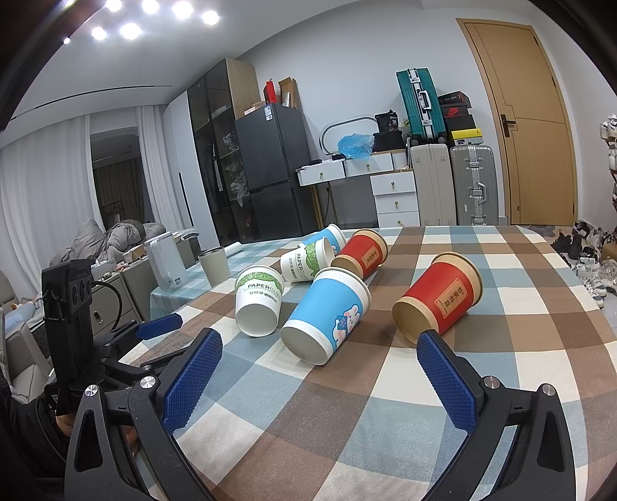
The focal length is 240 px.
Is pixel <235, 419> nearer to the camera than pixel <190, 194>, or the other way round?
Pixel <235, 419>.
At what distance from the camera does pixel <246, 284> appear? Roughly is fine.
Around 30 cm.
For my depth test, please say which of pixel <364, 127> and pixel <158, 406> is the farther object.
Pixel <364, 127>.
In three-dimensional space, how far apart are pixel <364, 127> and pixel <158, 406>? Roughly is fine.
Around 268 cm.
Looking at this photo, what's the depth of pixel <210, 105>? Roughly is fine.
Around 253 cm.
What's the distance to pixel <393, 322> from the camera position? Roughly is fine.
Around 26 cm.
